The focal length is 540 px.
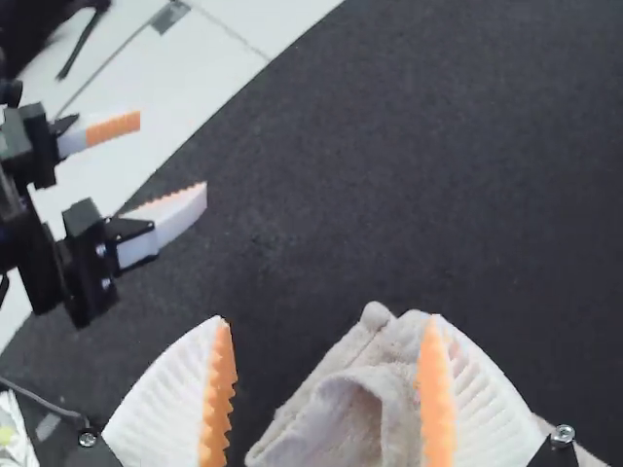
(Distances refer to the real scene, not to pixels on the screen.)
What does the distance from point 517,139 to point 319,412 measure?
20.6cm

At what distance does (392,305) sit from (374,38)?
213 millimetres

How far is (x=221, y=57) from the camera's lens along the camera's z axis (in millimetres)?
427

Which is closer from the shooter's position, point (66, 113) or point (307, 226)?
point (307, 226)

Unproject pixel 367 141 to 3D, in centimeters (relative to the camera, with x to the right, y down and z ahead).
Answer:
(3.2, -6.9, 35.2)

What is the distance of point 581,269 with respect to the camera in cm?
26.4

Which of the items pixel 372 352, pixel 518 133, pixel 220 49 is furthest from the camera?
pixel 220 49

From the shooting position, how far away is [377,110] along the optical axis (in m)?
0.360

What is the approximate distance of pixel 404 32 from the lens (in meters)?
0.380

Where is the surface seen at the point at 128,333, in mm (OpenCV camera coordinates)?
(-140, 65, 367)

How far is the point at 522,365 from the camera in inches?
10.17

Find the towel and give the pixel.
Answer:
(391, 341)

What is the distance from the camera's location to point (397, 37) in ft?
1.249

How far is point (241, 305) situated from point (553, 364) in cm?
19.6

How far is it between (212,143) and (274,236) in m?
0.104

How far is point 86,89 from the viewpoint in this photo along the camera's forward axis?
49.0 centimetres

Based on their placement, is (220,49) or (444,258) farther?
(220,49)

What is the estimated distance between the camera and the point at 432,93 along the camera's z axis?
349mm
